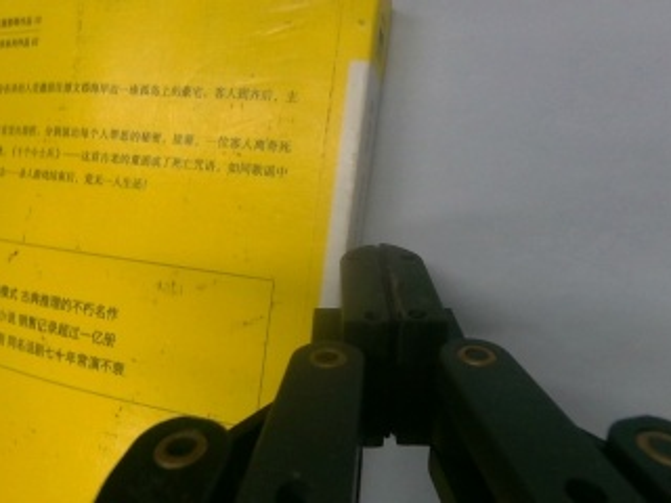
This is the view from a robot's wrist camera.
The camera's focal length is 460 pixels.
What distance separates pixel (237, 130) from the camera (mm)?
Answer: About 89 millimetres.
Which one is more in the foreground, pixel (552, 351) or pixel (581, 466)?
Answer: Pixel (581, 466).
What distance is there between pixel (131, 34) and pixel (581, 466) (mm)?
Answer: About 109 millimetres.
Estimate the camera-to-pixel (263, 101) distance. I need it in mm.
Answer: About 88 millimetres.
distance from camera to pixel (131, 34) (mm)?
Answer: About 96 millimetres.
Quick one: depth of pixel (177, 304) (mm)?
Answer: About 92 millimetres.
